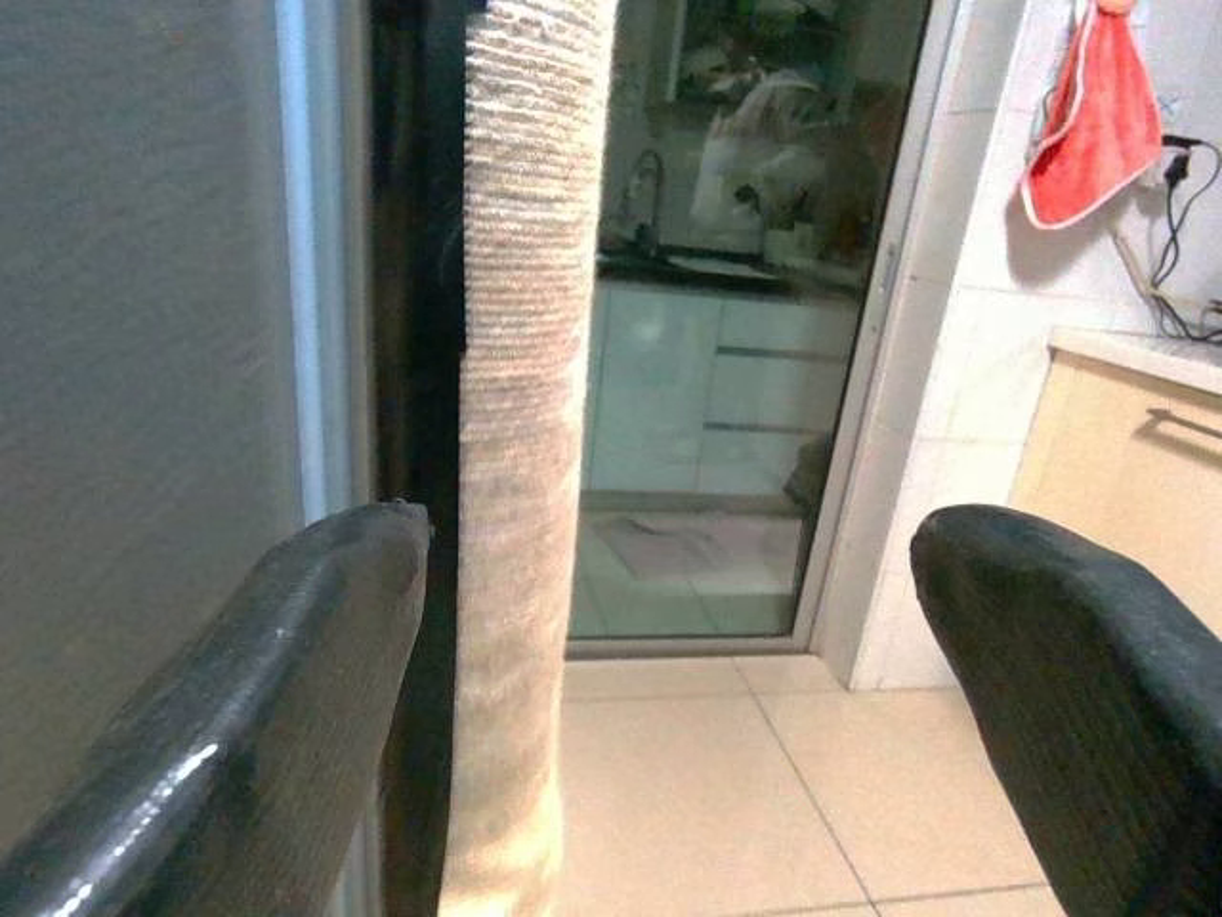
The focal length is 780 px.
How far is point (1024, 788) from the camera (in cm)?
7.8
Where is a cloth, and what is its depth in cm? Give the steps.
Position in the image: (1100, 138)
Endpoints: (1051, 108), (1159, 147)
Apparent size = √((1159 − 1051)² + (147 − 108)²) = 115 px
True size ≈ 14.1 cm
Depth = focal length × true size ÷ apparent size = 780 × 14.1 ÷ 115 = 95.6 cm
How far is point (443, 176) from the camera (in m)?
0.101
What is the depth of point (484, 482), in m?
0.118
